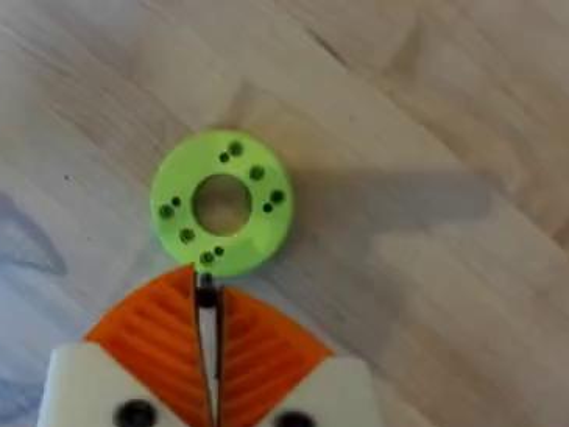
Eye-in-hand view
### will need to grip the lime disc, how wide is it
Roughly is fine.
87 mm

